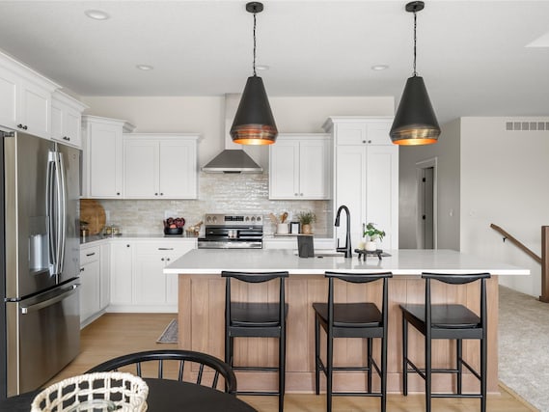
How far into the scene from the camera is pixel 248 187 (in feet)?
18.6

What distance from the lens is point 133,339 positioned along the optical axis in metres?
4.00

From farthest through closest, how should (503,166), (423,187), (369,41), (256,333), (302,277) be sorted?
(423,187), (503,166), (369,41), (302,277), (256,333)

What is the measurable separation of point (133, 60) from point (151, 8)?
1214 millimetres

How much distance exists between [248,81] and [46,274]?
2.08 metres

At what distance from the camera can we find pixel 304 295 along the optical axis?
9.71 ft

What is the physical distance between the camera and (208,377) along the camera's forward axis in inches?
116

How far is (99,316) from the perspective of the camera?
15.7 feet

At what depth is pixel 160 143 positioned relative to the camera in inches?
205

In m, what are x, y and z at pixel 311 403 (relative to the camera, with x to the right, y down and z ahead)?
(0.25, 1.38, 2.79)

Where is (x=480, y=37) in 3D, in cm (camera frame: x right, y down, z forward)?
(179, -147, 352)

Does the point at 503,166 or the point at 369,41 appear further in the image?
the point at 503,166

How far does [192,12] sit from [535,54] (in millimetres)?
3303

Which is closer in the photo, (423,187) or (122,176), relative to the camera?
(122,176)

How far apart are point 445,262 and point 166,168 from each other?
3.64 meters

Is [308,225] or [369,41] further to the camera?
[308,225]

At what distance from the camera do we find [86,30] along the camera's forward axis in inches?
131

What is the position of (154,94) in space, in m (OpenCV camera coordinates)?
(-1.65, -1.54, 5.45)

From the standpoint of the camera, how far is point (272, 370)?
2708 mm

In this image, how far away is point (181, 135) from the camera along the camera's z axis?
17.1 feet

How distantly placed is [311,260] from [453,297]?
107 cm

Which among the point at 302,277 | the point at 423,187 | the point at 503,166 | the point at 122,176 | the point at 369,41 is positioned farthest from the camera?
the point at 423,187

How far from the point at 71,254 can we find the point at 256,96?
2030 mm
